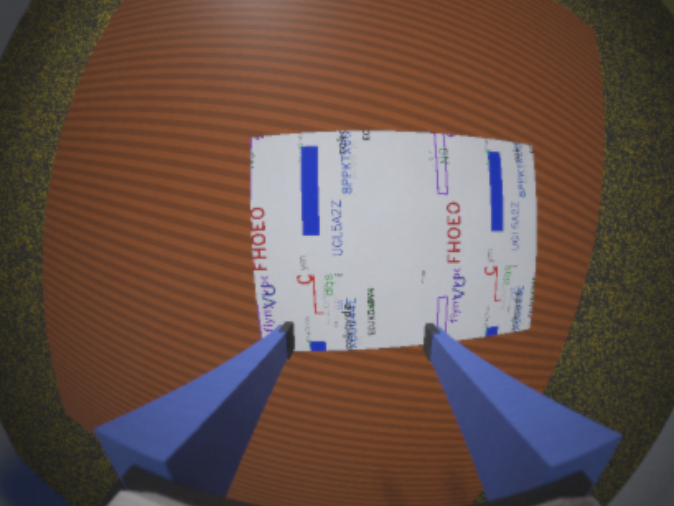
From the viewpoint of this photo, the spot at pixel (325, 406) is 27 cm away.
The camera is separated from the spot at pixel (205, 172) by 25 cm.
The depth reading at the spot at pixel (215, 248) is 26 cm.
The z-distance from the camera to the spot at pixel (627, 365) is 109 cm.
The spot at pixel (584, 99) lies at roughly 23 cm from the camera.
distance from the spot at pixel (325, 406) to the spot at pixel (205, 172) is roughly 27 cm
